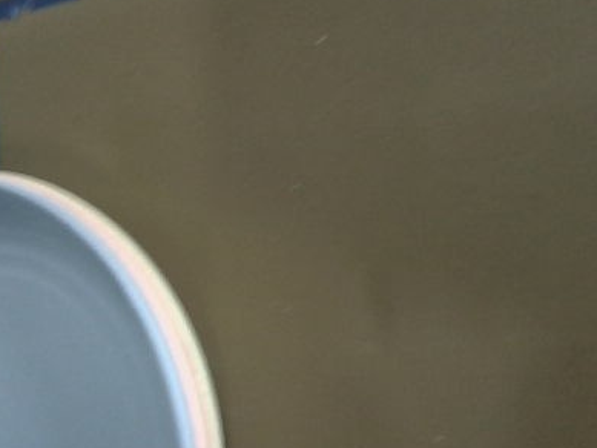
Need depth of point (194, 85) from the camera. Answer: 279 mm
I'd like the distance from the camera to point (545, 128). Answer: 238 mm
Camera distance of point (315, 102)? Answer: 263 mm
